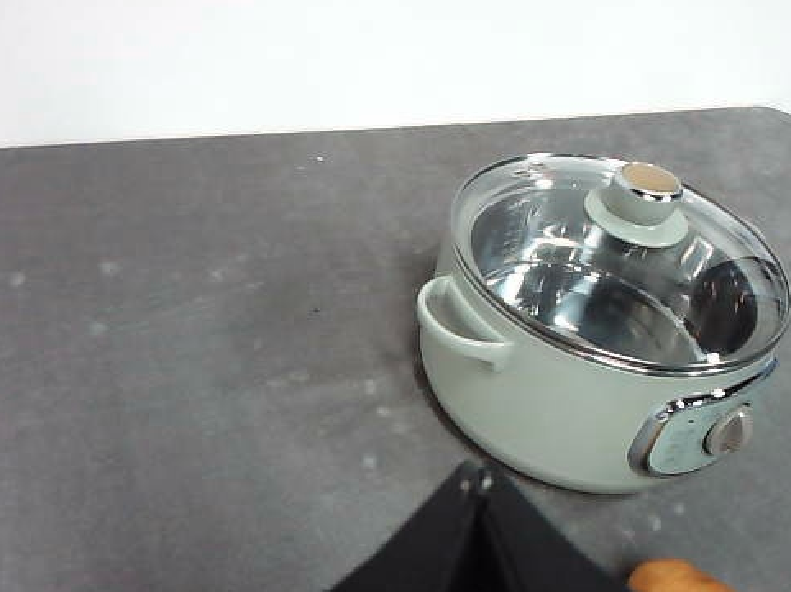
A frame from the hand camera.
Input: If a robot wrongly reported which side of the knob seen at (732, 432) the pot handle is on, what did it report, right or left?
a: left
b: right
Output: b
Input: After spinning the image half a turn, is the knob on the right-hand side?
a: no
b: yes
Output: a
